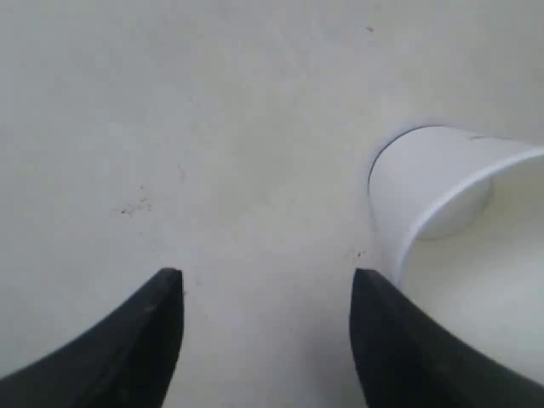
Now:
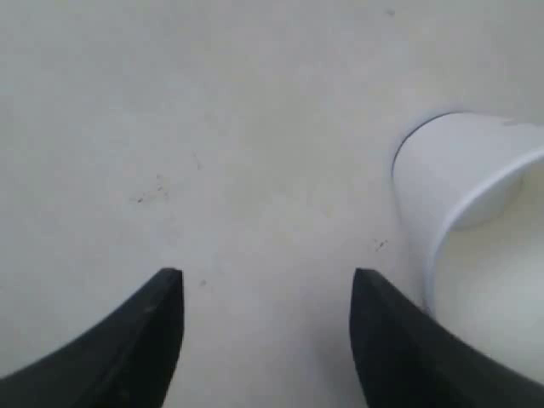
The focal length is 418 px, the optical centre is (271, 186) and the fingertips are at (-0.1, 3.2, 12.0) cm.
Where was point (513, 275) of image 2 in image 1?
[479, 286]
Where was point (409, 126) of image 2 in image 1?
[385, 139]
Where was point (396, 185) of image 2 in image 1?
[371, 195]
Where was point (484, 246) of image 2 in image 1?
[452, 257]
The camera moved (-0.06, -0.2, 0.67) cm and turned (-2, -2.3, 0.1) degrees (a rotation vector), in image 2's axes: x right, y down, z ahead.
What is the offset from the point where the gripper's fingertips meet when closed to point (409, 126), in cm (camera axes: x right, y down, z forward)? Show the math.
Match in image 1: (385, 139)
Lens distortion: small
Without the rotation = (385, 139) rotated by (2, 2.3, -0.1) degrees = (404, 123)
Disparity in x = 404 − 409 = -5 px, too small to triangulate
Depth by eye ≈ 17.5 cm
Right of the camera = (x − centre x) × depth ÷ focal length = (409 − 271) × 17.5 ÷ 418 = 5.8 cm
Down from the camera = (y − centre y) × depth ÷ focal length = (126 − 186) × 17.5 ÷ 418 = -2.5 cm
Offset = (right, down, depth) − fingertips = (5.8, -2.5, 17.5) − (-0.1, 3.2, 12.0) = (5.9, -5.7, 5.5) cm
If I closed now, would that point be between the fingertips? no
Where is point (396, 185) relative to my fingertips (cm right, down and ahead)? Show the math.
Match in image 1: (371, 195)
Lens distortion: small
Without the rotation = (371, 195) rotated by (2, 2.3, -0.1) degrees = (389, 180)
Disparity in x = 389 − 396 = -7 px, too small to triangulate
Depth by eye ≈ 17.4 cm
Right of the camera = (x − centre x) × depth ÷ focal length = (396 − 271) × 17.4 ÷ 418 = 5.2 cm
Down from the camera = (y − centre y) × depth ÷ focal length = (185 − 186) × 17.4 ÷ 418 = 0.0 cm
Offset = (right, down, depth) − fingertips = (5.2, 0.0, 17.4) − (-0.1, 3.2, 12.0) = (5.3, -3.2, 5.4) cm
If I closed now, would that point be between the fingertips? no
